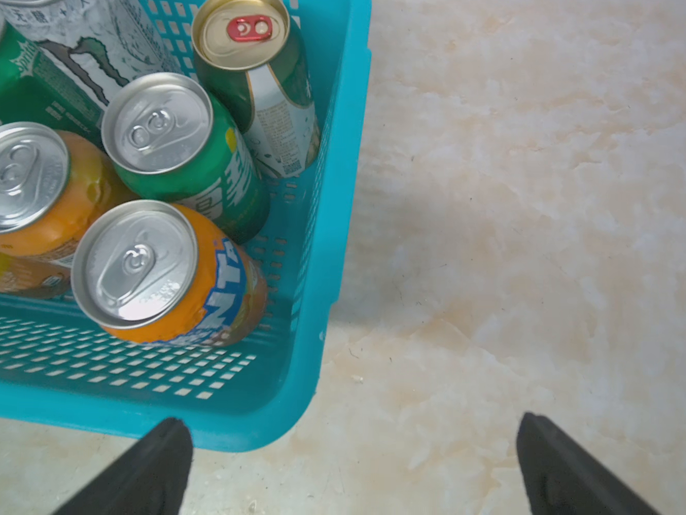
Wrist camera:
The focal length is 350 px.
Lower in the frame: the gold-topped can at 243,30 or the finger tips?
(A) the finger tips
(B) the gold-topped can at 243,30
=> A
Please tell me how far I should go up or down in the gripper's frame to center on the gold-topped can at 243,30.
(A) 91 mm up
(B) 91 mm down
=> A
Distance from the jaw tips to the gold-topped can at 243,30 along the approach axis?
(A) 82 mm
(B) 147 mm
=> B
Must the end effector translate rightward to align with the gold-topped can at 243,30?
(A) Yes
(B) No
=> B
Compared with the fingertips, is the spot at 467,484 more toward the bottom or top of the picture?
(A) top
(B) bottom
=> B
